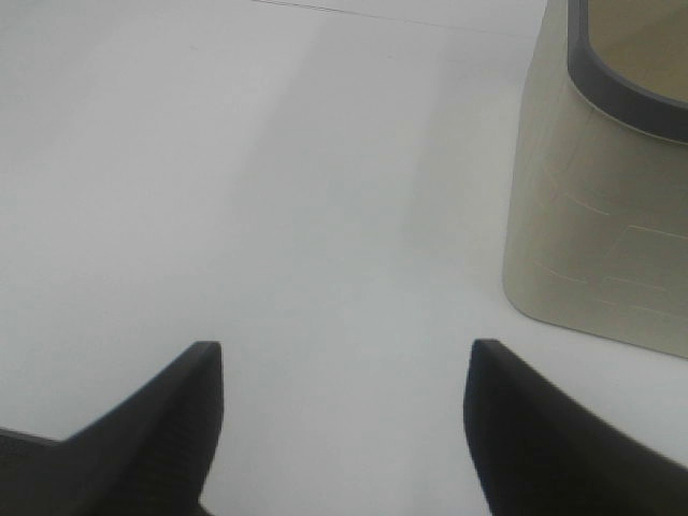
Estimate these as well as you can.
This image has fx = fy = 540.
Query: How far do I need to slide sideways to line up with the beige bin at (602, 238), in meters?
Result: 0.156 to the right
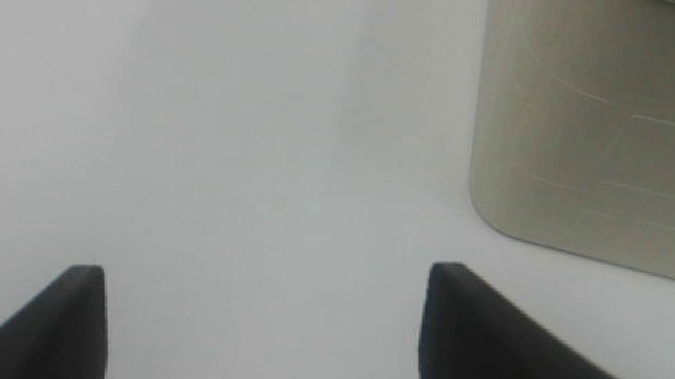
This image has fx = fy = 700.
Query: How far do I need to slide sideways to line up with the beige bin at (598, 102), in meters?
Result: 0.150 to the right
